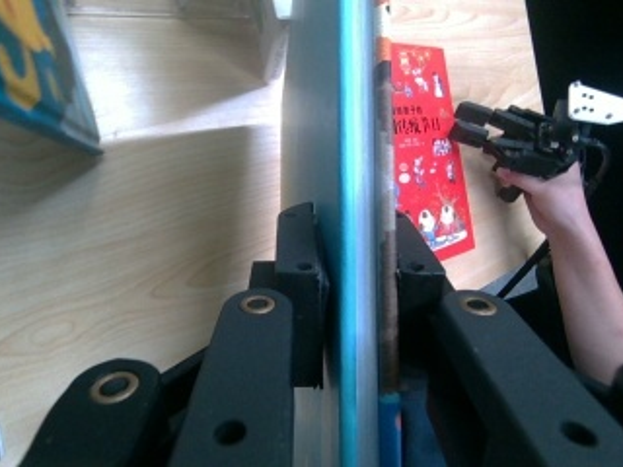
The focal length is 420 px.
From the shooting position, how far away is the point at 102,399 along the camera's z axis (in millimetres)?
54

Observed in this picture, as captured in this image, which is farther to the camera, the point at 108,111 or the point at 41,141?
the point at 108,111

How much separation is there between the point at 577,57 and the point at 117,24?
109.8 cm

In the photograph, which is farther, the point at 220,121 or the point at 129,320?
the point at 220,121

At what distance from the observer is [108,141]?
28.9 centimetres

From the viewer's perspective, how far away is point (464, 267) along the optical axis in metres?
0.532

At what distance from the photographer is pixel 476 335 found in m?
0.066

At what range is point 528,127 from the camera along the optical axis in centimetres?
49.8

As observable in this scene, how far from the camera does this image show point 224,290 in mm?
337

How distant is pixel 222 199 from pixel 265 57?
0.122 meters

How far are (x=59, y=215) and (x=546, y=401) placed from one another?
292mm

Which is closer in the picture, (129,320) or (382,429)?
(382,429)

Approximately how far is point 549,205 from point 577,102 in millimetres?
115

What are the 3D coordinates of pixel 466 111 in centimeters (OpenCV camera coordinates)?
(18.3, -14.4, 50.7)

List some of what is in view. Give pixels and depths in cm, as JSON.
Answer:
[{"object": "book", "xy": [343, 146], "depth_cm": 8.1}]

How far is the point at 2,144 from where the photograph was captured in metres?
0.252

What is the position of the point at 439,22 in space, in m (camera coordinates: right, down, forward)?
(0.158, -0.262, 0.527)

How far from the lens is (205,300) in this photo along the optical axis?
1.073 ft
